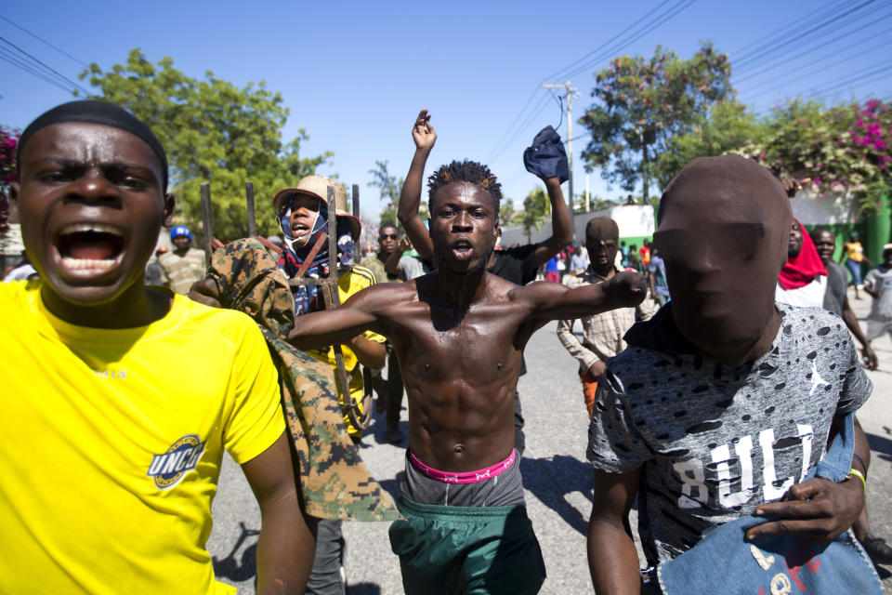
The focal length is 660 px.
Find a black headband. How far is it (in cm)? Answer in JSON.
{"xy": [96, 116], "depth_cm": 75.8}
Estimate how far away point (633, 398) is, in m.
0.88
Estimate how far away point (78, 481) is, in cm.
72.6
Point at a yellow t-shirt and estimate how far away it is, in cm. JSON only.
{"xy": [350, 360], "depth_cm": 166.8}
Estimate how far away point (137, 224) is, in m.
0.77
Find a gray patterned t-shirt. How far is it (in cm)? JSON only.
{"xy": [724, 427], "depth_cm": 86.7}
